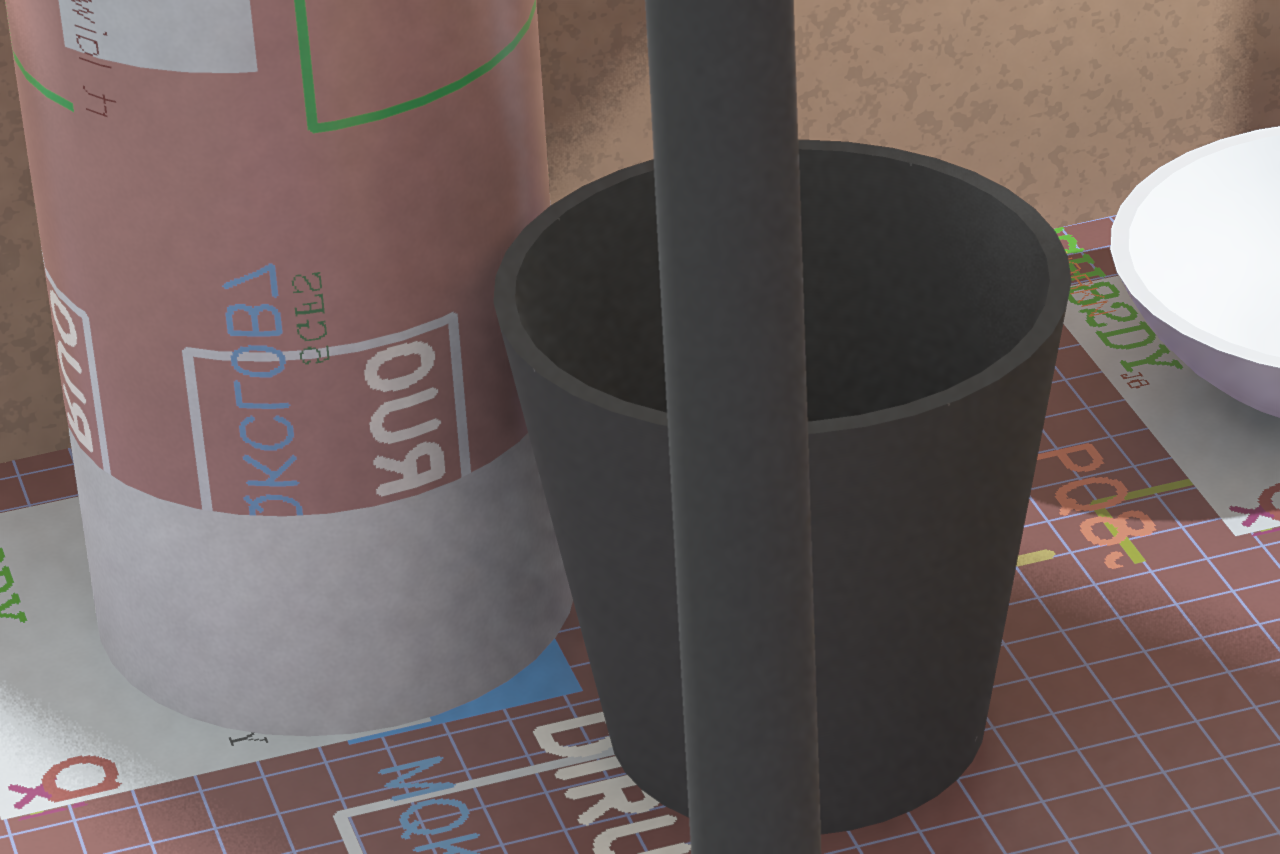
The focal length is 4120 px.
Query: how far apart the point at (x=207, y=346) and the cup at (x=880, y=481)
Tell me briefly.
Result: roughly 4.0 inches
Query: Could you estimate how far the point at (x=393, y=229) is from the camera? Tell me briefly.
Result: Roughly 22.8 inches.
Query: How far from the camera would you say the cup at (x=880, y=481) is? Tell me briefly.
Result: That's 21.7 inches.
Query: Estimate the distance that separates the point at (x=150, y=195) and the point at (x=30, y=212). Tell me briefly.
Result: Somewhere around 3.9 inches.
